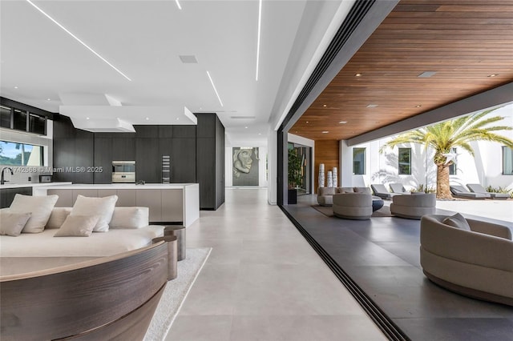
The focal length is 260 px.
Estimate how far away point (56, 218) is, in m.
3.65
